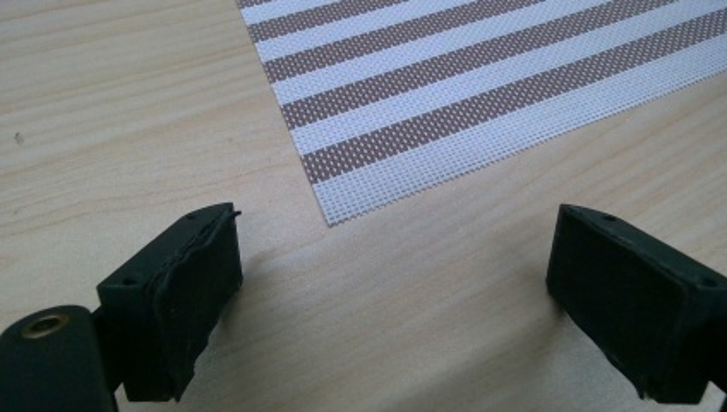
Which is farther out, the point at (640, 301) or the point at (290, 186)?
The point at (290, 186).
What depth would a depth sensor at the camera report for the point at (487, 81)?
0.135m.
The point at (290, 186) and the point at (640, 301): distance?
0.090m.
